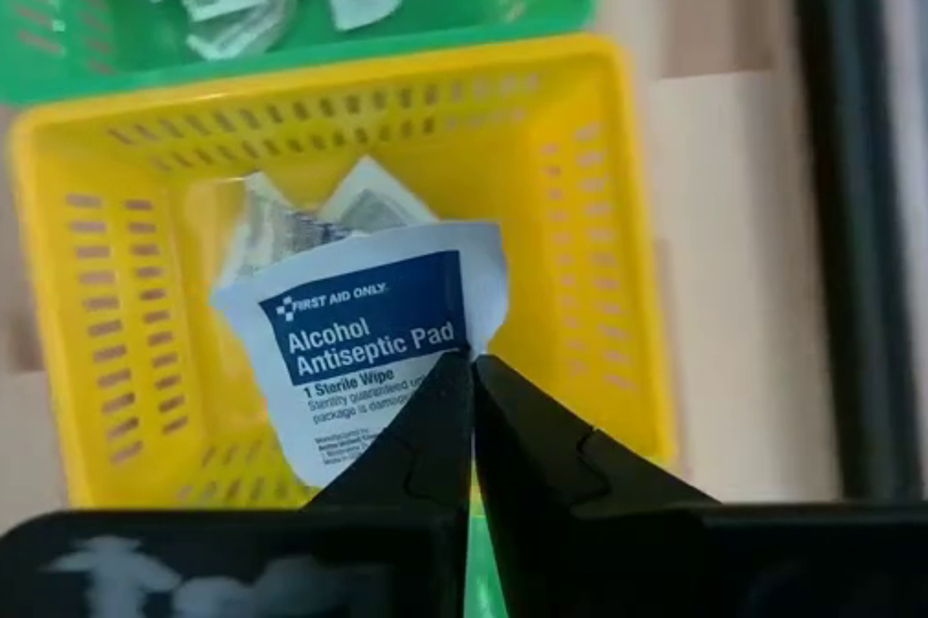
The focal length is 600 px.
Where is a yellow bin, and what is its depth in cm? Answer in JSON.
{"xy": [496, 123], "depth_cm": 19.0}
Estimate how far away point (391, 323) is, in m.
0.118
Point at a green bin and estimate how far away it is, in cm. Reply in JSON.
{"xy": [72, 39], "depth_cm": 16.9}
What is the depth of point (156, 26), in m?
0.193
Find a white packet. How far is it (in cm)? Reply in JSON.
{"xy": [349, 316], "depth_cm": 11.9}
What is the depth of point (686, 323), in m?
0.211
